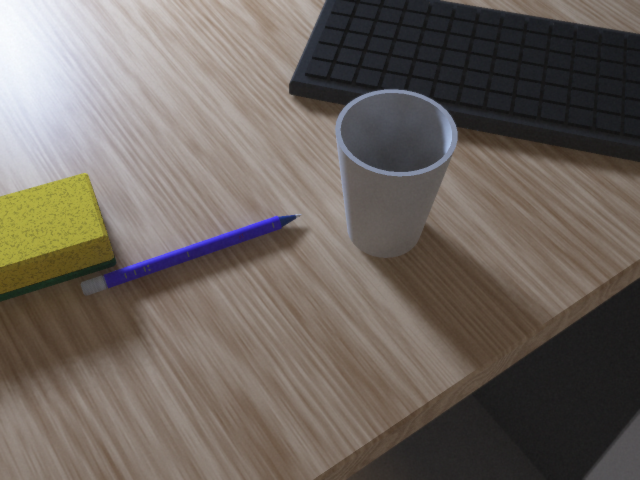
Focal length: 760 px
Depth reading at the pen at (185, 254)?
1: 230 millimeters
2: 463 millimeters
2
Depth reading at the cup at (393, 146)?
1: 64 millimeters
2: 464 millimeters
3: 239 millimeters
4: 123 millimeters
2
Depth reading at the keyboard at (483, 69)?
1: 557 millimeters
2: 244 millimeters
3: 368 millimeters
1
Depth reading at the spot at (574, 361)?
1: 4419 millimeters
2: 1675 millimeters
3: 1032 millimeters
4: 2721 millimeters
3
